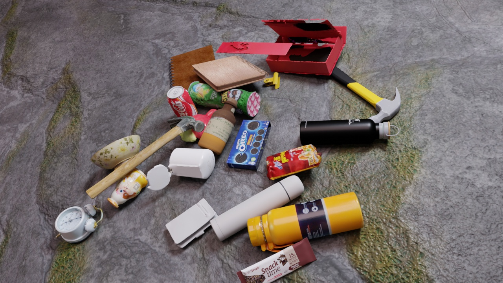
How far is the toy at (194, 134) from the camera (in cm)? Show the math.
Edges: (211, 109), (188, 142)
Real size across the view: about 11.5 cm
Size in the image = sqrt((211 - 188)^2 + (142 - 109)^2) = 40 px
Focal length: about 360 px
Depth = focal length * real size / size in the image = 360 * 11.5 / 40 = 103.5 cm
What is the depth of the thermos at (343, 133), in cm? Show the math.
Edges: (299, 134), (399, 130)
Real size across the view: about 24.4 cm
Size in the image = sqrt((399 - 299)^2 + (134 - 130)^2) = 100 px
Depth = focal length * real size / size in the image = 360 * 24.4 / 100 = 87.8 cm
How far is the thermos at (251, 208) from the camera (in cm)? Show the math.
Edges: (214, 232), (301, 181)
Real size across the view: about 22.8 cm
Size in the image = sqrt((301 - 214)^2 + (232 - 181)^2) = 101 px
Depth = focal length * real size / size in the image = 360 * 22.8 / 101 = 81.3 cm
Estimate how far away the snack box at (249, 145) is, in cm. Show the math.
Edges: (256, 120), (240, 168)
Real size across the view: about 13.6 cm
Size in the image = sqrt((256 - 240)^2 + (168 - 120)^2) = 51 px
Depth = focal length * real size / size in the image = 360 * 13.6 / 51 = 96.0 cm
